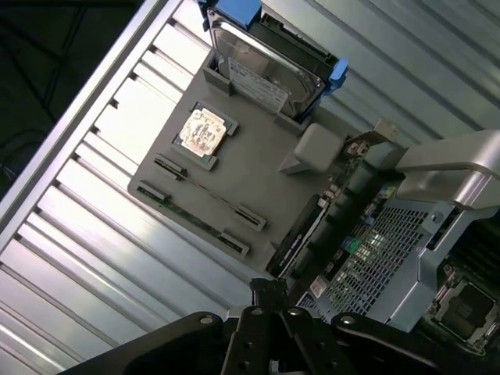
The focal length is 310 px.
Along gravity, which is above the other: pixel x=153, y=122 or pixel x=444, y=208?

pixel x=444, y=208

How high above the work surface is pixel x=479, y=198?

around 6.5 in

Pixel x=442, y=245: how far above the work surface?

around 6.1 in

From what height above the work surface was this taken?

around 14.7 in

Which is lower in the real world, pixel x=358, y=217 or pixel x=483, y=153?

pixel x=358, y=217

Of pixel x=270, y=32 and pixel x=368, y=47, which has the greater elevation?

pixel x=270, y=32

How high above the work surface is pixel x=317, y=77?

around 6.1 in

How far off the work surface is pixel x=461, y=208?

around 6.1 in

